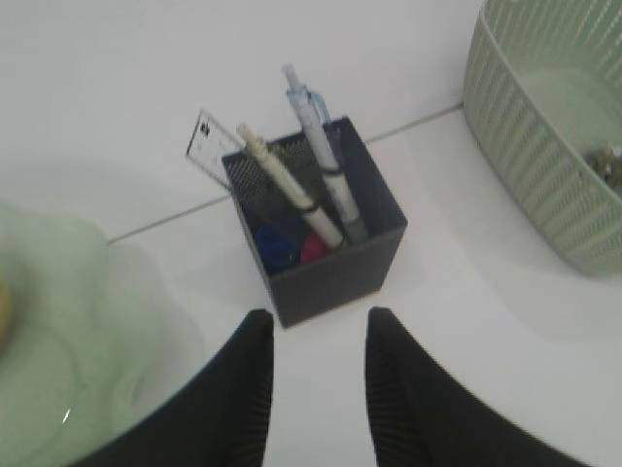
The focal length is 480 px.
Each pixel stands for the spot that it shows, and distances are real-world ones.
1. Measure the straight-line distance from pixel (x=65, y=118) to pixel (x=251, y=163).
Around 0.217m, point to point.
2. Could you estimate how far pixel (x=310, y=340) is from the camera?
Approximately 0.304m.
3. Let me know the depth of pixel (x=65, y=118).
About 0.375m.
4. From where this photo was taken, how far away is pixel (x=251, y=163)?
About 0.238m from the camera.
